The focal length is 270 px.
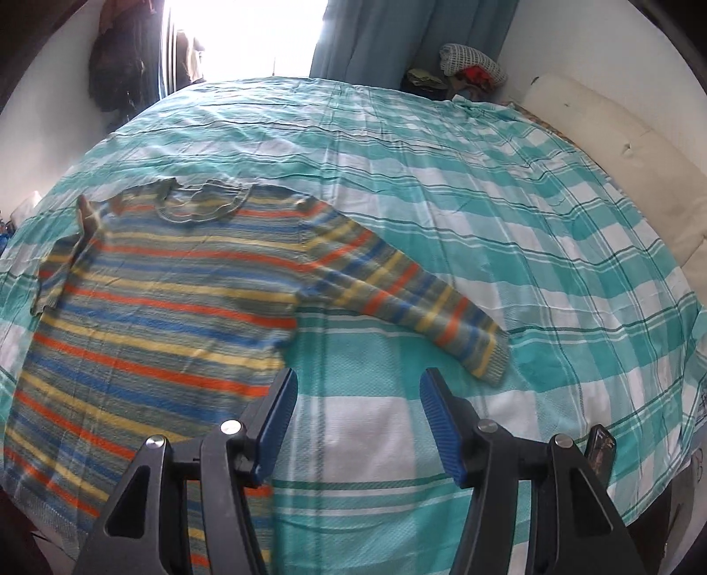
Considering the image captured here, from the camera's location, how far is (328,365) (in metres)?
0.246

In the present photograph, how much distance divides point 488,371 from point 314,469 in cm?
20.3

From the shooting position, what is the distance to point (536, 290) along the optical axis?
14.41 inches

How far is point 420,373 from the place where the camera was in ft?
0.841

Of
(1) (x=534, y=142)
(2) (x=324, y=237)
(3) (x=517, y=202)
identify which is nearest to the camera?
(2) (x=324, y=237)

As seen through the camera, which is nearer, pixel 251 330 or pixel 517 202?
pixel 251 330

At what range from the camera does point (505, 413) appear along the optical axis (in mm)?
240

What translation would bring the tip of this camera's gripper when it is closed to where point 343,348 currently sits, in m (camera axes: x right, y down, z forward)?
(-0.014, 0.006, 0.131)

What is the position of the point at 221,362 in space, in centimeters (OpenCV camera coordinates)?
(-11.8, 5.1, 21.5)

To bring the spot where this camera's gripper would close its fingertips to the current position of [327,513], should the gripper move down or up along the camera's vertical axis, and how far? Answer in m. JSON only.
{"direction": "down", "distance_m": 0.122}

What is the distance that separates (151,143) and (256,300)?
61.6 cm

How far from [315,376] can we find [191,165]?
1.496 feet

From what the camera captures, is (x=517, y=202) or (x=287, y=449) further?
(x=517, y=202)

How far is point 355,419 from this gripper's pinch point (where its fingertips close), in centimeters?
10.3

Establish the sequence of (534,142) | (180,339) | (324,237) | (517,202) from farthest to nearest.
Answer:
(534,142)
(517,202)
(324,237)
(180,339)

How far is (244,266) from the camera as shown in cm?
28.8

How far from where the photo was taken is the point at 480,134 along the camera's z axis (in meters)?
0.812

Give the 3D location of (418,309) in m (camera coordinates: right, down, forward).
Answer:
(0.068, 0.006, 0.293)

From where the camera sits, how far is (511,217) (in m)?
0.481

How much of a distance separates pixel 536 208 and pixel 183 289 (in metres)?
0.726

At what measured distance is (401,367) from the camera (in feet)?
0.842

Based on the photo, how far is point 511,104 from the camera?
959 mm

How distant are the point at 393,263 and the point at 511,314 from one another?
0.178m

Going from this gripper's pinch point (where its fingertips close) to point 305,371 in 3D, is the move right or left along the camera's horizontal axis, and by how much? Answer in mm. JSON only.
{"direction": "left", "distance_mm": 46}

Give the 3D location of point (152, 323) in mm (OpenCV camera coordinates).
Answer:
(-207, 20, 221)

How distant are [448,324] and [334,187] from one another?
28.6 centimetres

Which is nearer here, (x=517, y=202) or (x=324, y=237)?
(x=324, y=237)
